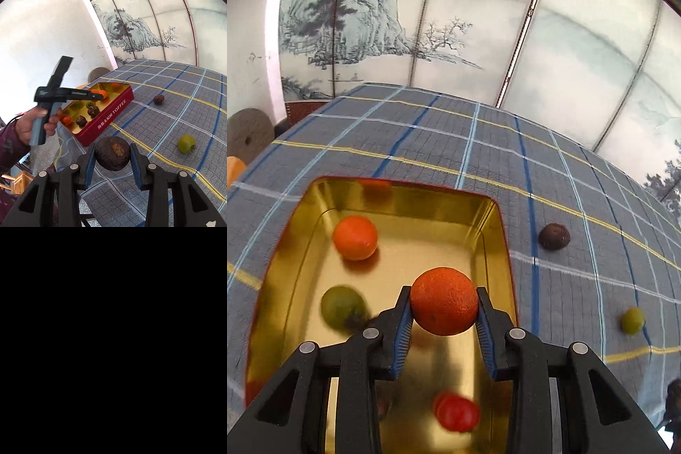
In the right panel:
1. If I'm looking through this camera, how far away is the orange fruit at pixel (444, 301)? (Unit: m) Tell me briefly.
About 0.096 metres.
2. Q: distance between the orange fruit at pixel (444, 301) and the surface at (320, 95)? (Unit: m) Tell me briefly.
Around 1.496 metres.
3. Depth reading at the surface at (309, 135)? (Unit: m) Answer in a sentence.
It's 0.283 metres away.
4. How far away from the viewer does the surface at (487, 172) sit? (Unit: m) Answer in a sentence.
The depth is 0.305 metres.
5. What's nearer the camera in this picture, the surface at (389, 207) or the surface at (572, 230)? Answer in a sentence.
Pretty sure it's the surface at (389, 207).
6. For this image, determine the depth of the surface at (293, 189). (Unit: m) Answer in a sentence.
It's about 0.211 metres away.
